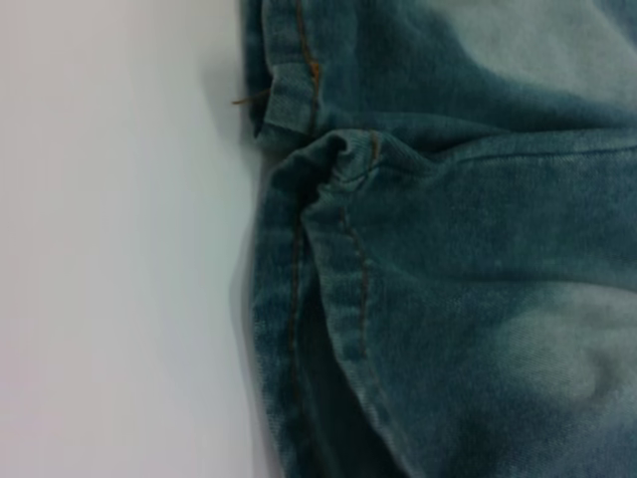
(1) Is the spot at (360,37) nearer to the camera than the spot at (209,82), or the other way round?
Solution: the spot at (209,82)
(2) Compare the spot at (530,454) with the spot at (88,446): which one is closer to the camera?
Solution: the spot at (88,446)
(3) Checking: how far is the spot at (443,404) from my camera right now? Report lengths in centimetres.
Solution: approximately 20.9 centimetres
